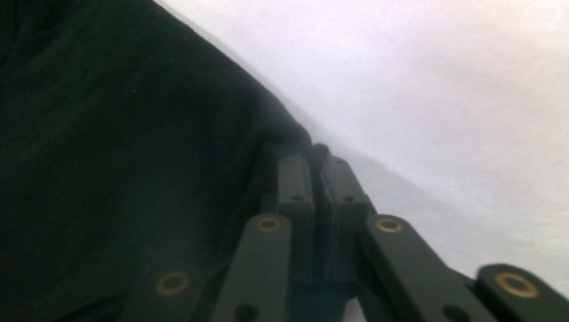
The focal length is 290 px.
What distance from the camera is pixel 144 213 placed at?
0.125 metres

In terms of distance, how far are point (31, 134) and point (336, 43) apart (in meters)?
0.181

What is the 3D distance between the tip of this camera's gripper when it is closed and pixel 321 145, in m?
0.016

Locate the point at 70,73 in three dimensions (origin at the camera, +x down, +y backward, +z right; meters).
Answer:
(-0.055, -0.179, -0.132)

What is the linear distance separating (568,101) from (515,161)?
0.033 m

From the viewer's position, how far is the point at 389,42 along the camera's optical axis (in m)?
0.140

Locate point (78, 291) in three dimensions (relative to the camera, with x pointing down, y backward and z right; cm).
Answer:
(5.3, -11.7, -8.3)

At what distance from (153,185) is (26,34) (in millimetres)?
174

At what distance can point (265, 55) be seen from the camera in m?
0.153

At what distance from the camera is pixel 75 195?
0.141 meters

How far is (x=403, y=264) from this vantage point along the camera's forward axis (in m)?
0.056

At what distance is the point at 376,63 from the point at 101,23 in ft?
0.573

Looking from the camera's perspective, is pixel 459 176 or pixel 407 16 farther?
pixel 407 16

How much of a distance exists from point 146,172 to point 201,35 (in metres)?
0.089

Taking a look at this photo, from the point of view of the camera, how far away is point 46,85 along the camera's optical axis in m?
0.181

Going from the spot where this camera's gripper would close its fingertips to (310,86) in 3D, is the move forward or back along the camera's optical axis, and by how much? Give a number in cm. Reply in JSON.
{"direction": "forward", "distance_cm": 2.7}

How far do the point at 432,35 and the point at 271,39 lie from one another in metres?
0.080

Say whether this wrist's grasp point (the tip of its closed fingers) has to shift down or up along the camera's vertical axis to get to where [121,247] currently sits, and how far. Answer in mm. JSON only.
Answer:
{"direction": "down", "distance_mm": 28}

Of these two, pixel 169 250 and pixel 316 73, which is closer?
pixel 169 250

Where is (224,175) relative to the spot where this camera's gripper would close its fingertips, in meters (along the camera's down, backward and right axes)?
(-0.003, -0.006, -0.033)

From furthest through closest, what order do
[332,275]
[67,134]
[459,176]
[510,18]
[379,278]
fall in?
[67,134]
[510,18]
[459,176]
[332,275]
[379,278]

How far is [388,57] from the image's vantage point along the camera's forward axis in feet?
0.448

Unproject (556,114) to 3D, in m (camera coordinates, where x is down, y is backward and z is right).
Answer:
(-0.018, -0.109, 0.103)

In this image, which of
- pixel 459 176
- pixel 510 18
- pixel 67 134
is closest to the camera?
pixel 459 176

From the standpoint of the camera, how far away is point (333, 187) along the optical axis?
8.4 centimetres

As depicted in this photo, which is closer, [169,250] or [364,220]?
[364,220]

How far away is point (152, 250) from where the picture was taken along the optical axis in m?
0.117
